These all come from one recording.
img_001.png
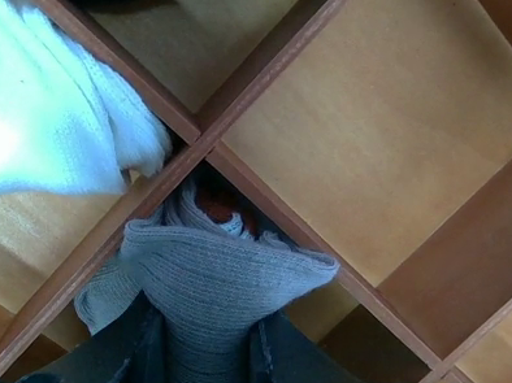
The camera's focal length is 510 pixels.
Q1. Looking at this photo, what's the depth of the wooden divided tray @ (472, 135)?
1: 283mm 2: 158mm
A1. 2

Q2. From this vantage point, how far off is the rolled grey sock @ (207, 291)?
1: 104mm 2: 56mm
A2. 1

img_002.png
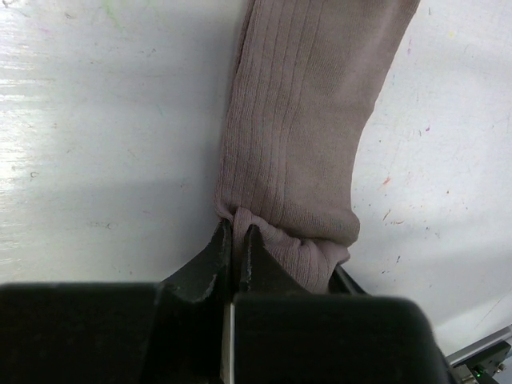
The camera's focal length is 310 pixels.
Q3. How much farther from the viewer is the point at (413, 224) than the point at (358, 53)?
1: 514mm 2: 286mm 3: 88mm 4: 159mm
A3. 3

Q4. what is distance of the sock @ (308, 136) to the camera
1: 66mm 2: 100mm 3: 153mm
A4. 3

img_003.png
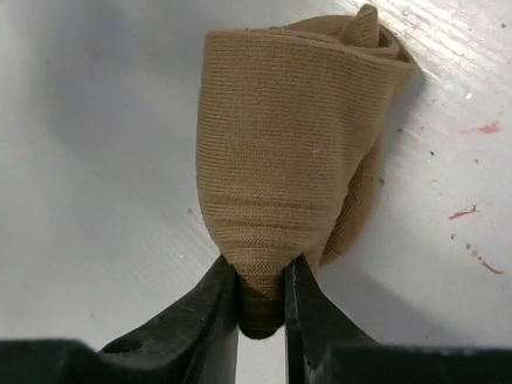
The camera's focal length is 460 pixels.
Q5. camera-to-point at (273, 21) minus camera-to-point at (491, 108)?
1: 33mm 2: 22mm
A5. 1

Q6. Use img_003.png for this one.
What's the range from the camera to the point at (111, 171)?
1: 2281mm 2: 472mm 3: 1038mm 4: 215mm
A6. 4

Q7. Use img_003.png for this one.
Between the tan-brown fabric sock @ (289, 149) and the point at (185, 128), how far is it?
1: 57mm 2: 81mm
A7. 2

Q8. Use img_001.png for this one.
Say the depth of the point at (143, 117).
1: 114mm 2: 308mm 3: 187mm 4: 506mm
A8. 1

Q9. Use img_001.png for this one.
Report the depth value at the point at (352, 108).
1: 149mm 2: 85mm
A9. 1

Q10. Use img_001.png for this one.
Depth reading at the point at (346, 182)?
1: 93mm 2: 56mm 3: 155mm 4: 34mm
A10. 3

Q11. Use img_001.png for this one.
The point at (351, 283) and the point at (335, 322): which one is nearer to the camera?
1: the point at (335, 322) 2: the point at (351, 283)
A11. 2

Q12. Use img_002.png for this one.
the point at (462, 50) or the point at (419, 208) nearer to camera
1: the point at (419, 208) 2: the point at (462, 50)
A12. 2

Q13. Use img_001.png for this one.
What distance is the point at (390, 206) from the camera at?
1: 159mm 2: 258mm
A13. 1

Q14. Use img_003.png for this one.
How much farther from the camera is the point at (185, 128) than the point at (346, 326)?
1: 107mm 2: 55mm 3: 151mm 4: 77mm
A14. 1

